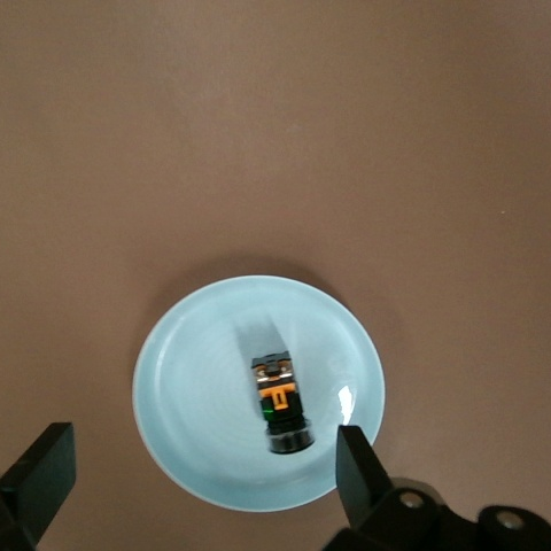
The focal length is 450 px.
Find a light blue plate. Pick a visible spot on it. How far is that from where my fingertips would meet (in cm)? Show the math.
Where the fingertips would meet: pixel (205, 448), depth ≈ 16.4 cm
Light blue plate: pixel (202, 425), depth ≈ 34.8 cm
Ahead = object depth − fingertip depth = 34.8 − 16.4 = 18.4 cm
Right of the fingertips ≈ -1.4 cm
Down from the fingertips ≈ 5.1 cm
Total distance = √(ahead² + right² + down²) = √(18.4² + (-1.4)² + 5.1²) = 19.1 cm
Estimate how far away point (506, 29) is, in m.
0.302
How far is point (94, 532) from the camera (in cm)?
36.8
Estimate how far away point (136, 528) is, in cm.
36.7
